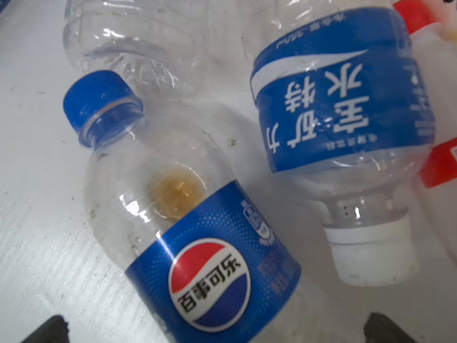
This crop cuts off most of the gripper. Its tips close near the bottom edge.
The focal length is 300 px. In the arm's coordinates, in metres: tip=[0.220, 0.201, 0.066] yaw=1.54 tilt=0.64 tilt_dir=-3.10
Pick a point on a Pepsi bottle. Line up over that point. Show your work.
Pepsi bottle: at (196, 273)
Where the gripper would land: (213, 332)
Gap right in the picture ≈ -0.006 m
Gap up in the picture ≈ 0.017 m
Picture right, in the arm's axes = (cos(yaw), sin(yaw)) = (cos(1.54), sin(1.54)) = (0.031, 1.000)
Picture up, in the arm's axes = (-sin(yaw), cos(yaw)) = (-1.000, 0.031)
Move = gap right * picture right + gap up * picture up = -0.006 * (0.031, 1.000) + 0.017 * (-1.000, 0.031) = (-0.017, -0.005) m
Target = tip + move = (0.220, 0.201) + (-0.017, -0.005) = (0.203, 0.196) m
Distance to move = sqrt((-0.017)^2 + (-0.005)^2) = 0.018 m
Lined up to begin with (within 0.02 m)? 0.018 < 0.02, so yes
